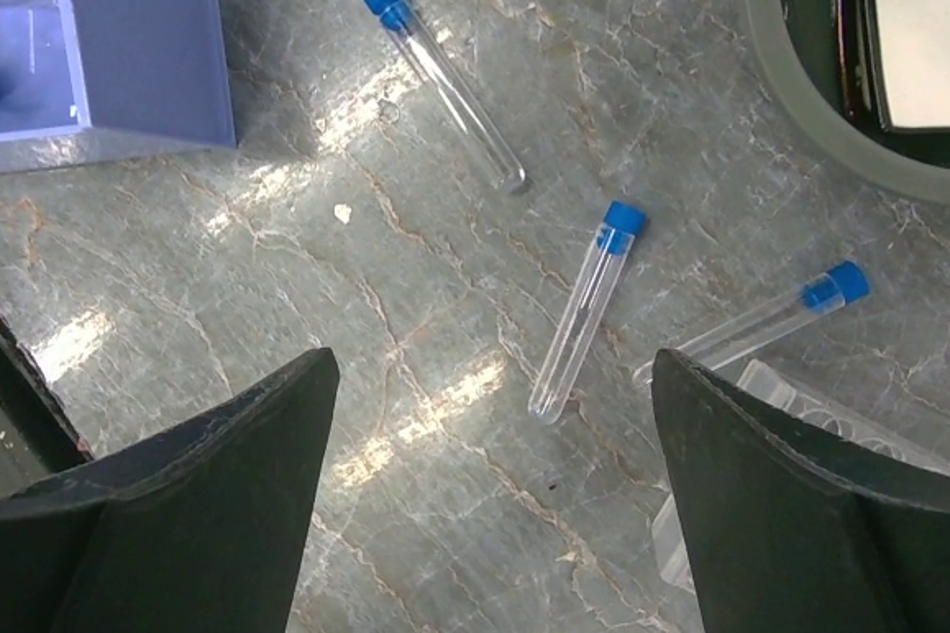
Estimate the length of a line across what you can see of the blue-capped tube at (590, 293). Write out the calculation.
True span ≈ 8.4 cm
Endpoints: (537, 415), (630, 205)
Span in pixels = sqrt((630 - 537)^2 + (415 - 205)^2) = 230 px
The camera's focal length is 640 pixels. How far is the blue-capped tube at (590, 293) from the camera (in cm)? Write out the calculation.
Depth = focal length * true span / span in pixels = 640 * 8.4 / 230 = 23.4 cm
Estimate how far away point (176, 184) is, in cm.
24.9
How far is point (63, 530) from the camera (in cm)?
5.5
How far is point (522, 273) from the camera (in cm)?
23.6
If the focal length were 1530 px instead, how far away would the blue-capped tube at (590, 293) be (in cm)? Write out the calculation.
Depth = focal length * true span / span in pixels = 1530 * 8.4 / 230 = 55.9 cm
